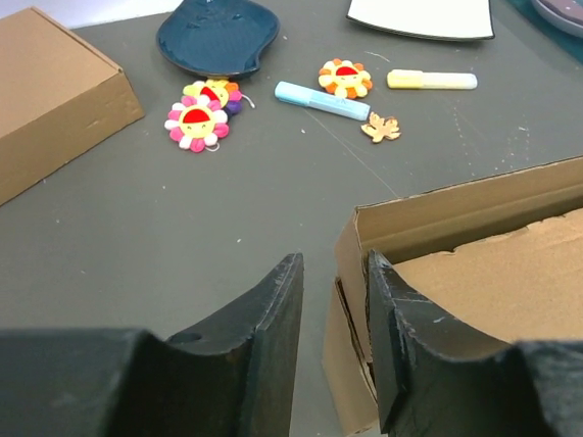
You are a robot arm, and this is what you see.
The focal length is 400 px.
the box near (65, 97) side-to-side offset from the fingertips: 0.273 m to the left.
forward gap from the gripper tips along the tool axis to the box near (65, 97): 0.263 m.
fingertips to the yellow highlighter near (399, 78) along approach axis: 0.382 m.
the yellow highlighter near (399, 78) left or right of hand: Right.
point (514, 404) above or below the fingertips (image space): Below.
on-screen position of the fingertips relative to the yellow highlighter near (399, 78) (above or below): Below.
